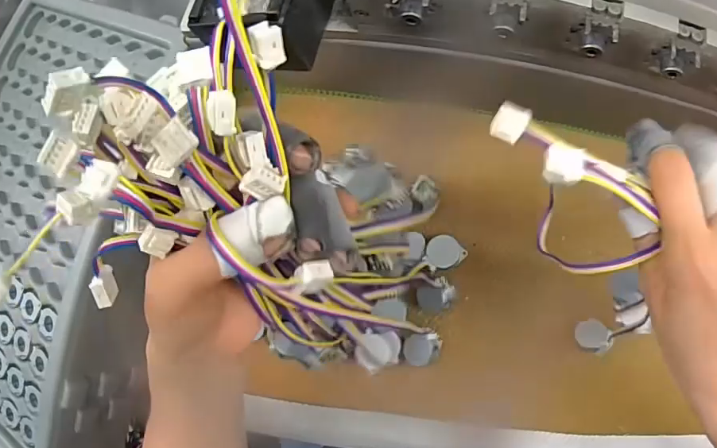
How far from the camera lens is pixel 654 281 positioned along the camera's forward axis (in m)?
0.174

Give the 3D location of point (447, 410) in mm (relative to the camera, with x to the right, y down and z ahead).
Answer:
(63, 138, 338)

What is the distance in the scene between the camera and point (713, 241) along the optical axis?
14.8 centimetres

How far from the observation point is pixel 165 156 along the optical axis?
0.479 ft

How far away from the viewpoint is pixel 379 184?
0.285m

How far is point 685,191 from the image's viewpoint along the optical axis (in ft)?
0.517

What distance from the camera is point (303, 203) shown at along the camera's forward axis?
0.565 ft

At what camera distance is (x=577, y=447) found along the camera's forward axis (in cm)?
31.7

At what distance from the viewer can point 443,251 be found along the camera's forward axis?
34.5 cm

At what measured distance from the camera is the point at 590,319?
32.0 centimetres
